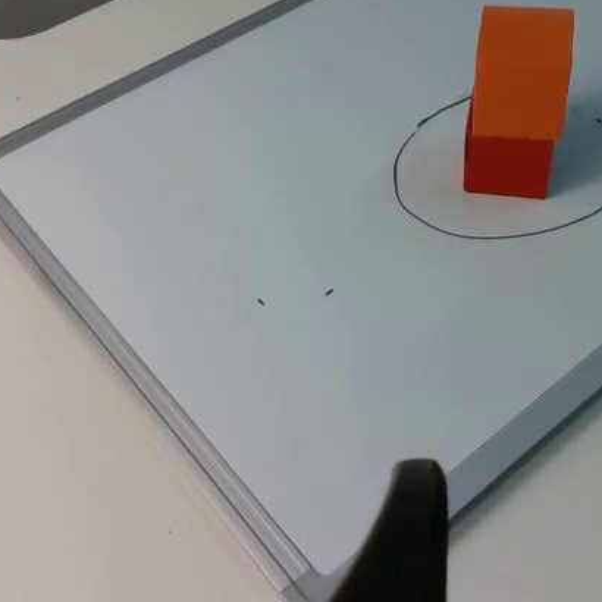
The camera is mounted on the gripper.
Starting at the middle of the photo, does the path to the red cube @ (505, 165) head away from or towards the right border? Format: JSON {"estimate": "towards"}
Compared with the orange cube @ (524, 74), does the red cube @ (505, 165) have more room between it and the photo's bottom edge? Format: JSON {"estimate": "no"}
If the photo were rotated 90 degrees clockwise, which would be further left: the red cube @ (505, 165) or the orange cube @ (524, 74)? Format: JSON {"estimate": "the red cube"}
